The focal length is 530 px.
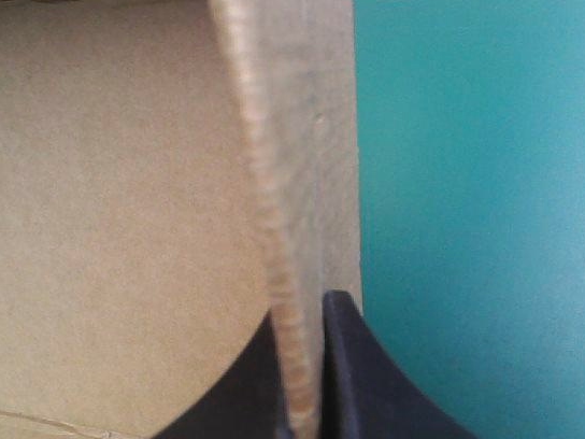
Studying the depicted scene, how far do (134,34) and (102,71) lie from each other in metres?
0.019

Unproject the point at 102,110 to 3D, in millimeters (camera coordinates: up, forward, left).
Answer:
(40, 194, 69)

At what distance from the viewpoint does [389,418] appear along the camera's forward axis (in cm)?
7.3

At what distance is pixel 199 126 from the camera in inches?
7.24

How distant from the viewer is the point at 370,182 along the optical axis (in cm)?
52.2

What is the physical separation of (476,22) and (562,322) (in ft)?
1.050

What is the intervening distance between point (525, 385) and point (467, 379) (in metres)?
0.040

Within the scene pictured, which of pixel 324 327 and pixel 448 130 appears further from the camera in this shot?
pixel 448 130

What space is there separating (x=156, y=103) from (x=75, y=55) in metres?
0.035

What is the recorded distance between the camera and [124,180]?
199 millimetres

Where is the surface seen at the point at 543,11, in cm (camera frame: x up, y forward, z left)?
(20.3, 50.6, -24.5)

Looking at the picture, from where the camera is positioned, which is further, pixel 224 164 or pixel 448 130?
pixel 448 130

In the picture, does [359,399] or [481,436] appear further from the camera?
[481,436]

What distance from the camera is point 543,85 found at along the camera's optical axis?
47.0 centimetres

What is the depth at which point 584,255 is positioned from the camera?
1.295 feet

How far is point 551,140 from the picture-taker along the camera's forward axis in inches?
17.52

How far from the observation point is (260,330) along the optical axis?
0.100m
